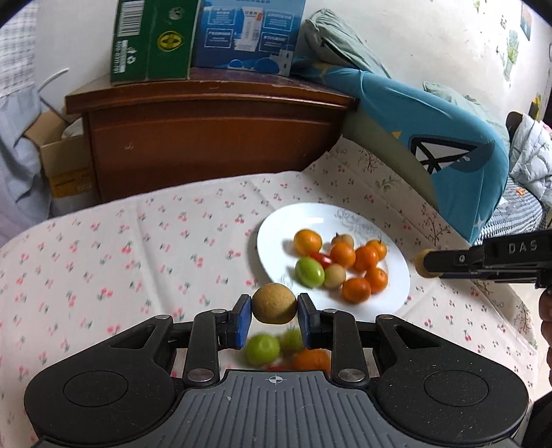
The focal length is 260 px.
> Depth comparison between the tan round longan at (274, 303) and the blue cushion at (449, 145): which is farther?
blue cushion
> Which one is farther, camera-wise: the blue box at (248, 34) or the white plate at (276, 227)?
blue box
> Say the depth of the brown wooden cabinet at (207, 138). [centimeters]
37.6
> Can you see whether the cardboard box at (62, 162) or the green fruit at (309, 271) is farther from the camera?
cardboard box
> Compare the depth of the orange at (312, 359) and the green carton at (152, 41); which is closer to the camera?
orange
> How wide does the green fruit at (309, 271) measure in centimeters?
3.4
